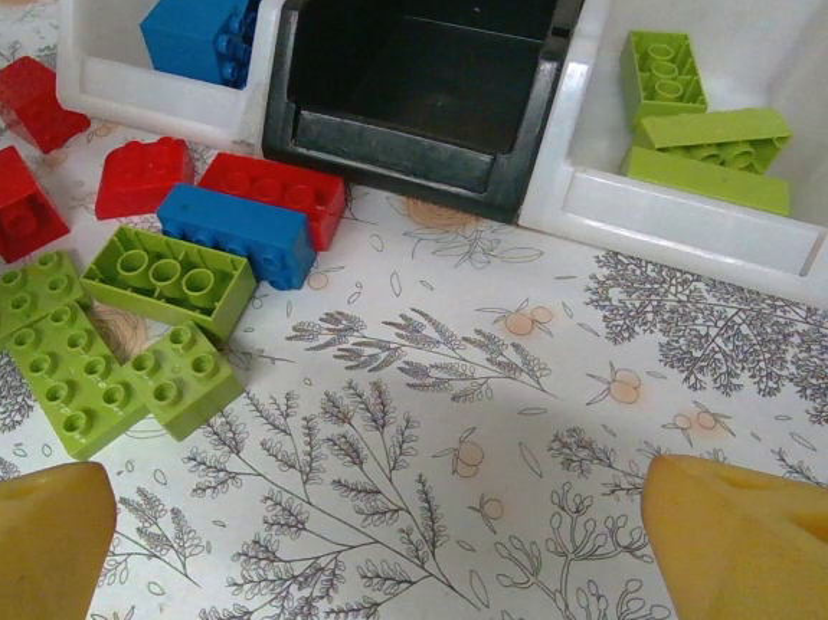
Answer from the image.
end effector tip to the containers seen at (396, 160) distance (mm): 175
